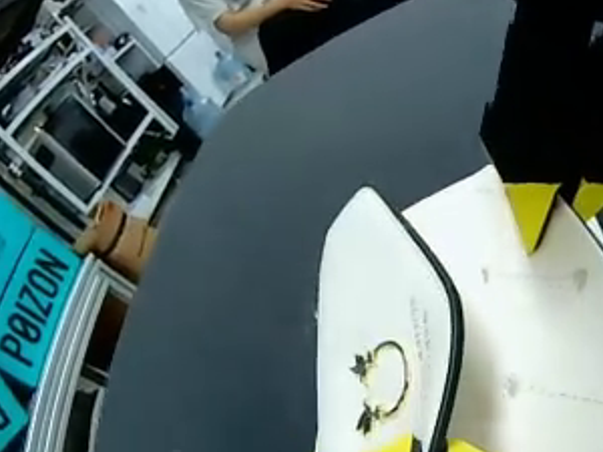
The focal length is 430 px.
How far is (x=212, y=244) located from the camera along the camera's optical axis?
1.413 ft

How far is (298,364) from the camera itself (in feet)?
0.80

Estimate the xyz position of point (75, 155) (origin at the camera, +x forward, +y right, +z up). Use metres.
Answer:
(2.870, -1.744, 0.569)

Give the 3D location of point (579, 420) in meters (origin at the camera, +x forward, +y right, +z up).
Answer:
(0.096, 0.080, -0.057)

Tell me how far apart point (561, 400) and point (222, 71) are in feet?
14.79

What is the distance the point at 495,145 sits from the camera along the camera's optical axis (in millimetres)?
115

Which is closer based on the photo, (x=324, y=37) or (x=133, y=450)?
(x=133, y=450)

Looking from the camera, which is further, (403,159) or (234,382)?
(403,159)

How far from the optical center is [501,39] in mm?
335

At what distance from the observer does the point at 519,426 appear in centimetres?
11.3

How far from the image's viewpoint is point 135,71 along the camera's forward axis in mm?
3621

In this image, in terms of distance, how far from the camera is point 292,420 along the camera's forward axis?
221 millimetres

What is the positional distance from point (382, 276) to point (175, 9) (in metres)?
5.00

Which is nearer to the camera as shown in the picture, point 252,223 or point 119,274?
point 252,223

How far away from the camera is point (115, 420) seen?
1.229 feet

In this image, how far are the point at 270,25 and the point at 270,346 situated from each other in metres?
1.30

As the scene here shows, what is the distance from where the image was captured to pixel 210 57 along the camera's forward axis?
4280 mm

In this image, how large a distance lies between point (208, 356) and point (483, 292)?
0.23m

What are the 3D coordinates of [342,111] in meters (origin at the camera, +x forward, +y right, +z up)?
(0.424, 0.037, 0.117)

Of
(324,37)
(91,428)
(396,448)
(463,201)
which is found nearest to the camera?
(396,448)

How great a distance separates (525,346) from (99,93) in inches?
150.80

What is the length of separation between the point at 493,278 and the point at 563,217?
0.04m

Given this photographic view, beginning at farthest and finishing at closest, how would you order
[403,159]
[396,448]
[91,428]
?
[91,428] > [403,159] > [396,448]
